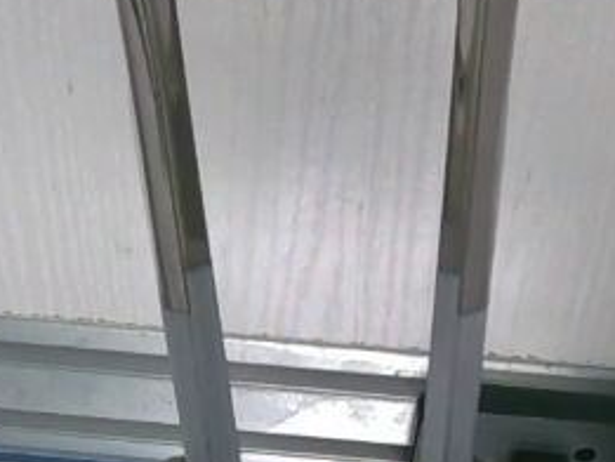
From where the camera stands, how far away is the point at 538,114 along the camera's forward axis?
22.6 centimetres

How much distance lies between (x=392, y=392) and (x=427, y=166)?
0.077 m

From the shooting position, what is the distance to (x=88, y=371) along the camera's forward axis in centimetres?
29.1

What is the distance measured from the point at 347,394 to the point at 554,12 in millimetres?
125

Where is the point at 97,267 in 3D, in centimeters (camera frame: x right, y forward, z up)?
(-5.4, 26.5, -1.0)

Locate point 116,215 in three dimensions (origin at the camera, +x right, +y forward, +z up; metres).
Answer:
(-0.047, 0.255, 0.003)

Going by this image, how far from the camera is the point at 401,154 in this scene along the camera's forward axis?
236 millimetres

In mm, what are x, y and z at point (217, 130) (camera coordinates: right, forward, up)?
(-20, 236, 22)

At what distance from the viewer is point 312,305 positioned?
10.50 inches

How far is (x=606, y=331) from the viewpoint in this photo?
263 millimetres

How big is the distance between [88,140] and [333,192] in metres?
0.058

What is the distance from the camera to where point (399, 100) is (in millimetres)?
228

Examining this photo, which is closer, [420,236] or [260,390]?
[420,236]

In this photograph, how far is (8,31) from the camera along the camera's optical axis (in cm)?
22.7

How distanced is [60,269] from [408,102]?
0.336 ft

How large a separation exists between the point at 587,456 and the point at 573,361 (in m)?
0.041

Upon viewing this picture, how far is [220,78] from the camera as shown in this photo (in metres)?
0.229

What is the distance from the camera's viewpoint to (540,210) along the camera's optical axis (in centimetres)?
24.2

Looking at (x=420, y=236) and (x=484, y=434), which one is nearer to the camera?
(x=420, y=236)

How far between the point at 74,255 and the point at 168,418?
0.064 m
